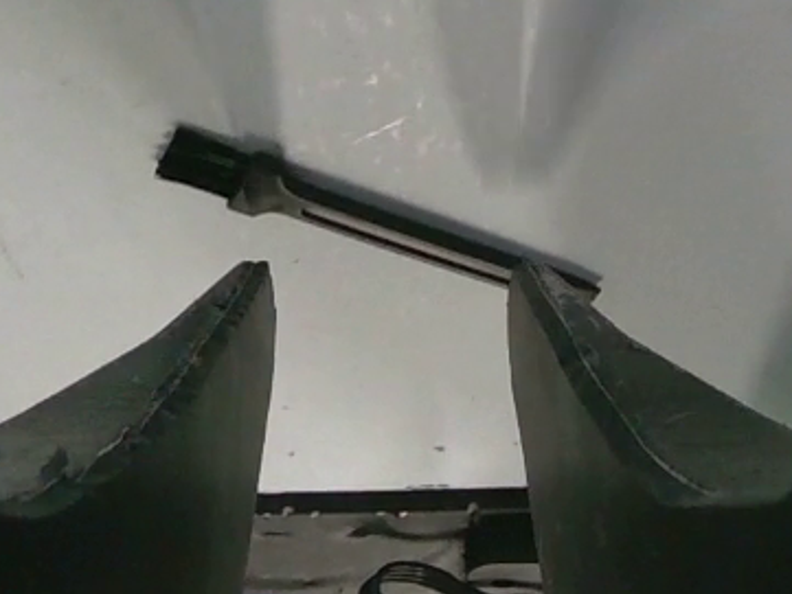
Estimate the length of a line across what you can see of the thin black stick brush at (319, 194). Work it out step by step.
Actual span ≈ 7.8 cm
Edge pixels: (162, 150), (595, 272)
Apparent span = √((595 − 162)² + (272 − 150)²) = 450 px
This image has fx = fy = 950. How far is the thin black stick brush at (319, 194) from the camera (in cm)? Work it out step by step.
Depth = focal length × actual span ÷ apparent span = 950 × 7.8 ÷ 450 = 16.5 cm
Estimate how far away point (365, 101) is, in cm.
13.9
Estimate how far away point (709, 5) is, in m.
0.12
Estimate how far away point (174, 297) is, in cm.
17.6
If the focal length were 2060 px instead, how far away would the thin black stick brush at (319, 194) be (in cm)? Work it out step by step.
Depth = focal length × actual span ÷ apparent span = 2060 × 7.8 ÷ 450 = 35.7 cm
